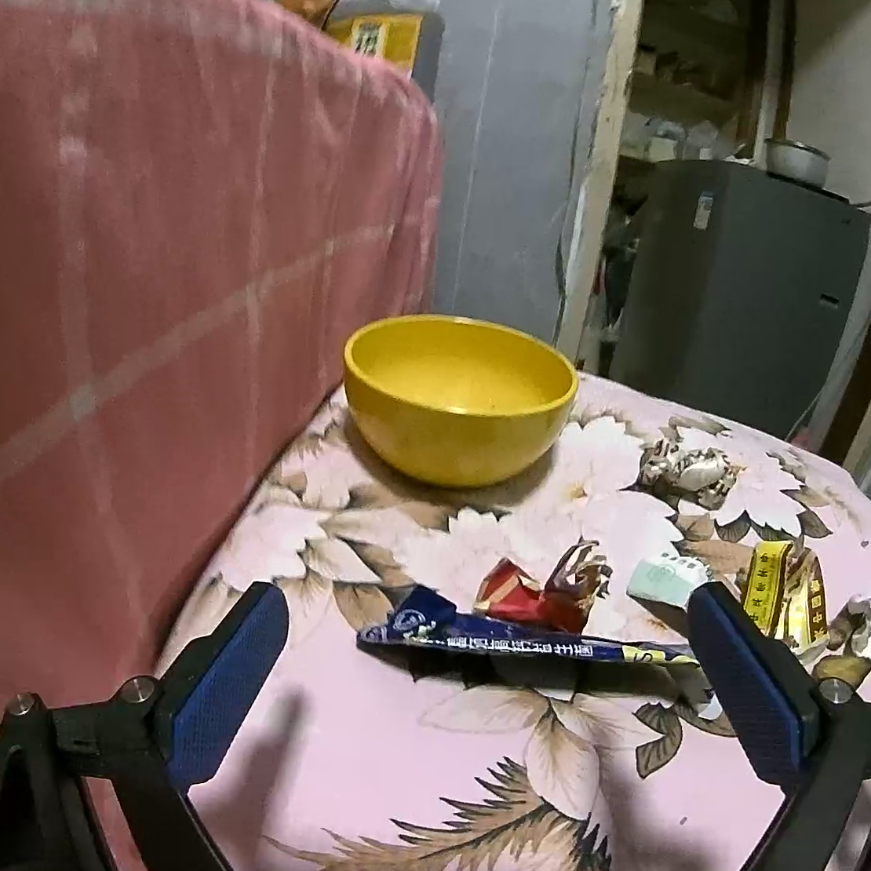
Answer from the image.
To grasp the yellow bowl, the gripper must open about 4.6 inches.
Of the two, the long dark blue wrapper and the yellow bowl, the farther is the yellow bowl.
